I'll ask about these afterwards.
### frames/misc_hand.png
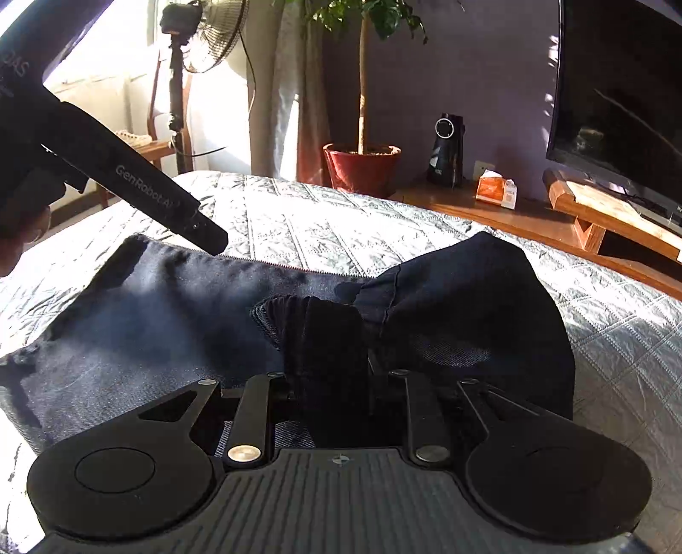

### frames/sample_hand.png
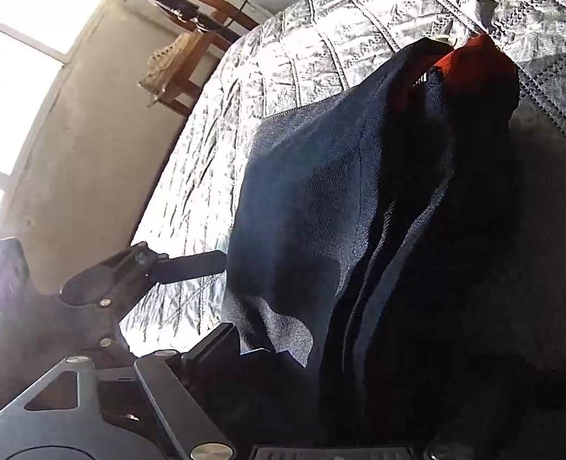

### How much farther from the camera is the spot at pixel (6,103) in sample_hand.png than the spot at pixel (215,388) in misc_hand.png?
181.1 centimetres

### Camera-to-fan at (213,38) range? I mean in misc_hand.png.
75.0 centimetres

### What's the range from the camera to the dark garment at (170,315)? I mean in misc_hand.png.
24.0 centimetres

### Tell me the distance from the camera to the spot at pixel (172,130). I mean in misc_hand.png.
89.4 centimetres

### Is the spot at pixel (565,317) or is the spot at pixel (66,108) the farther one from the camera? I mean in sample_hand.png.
the spot at pixel (66,108)

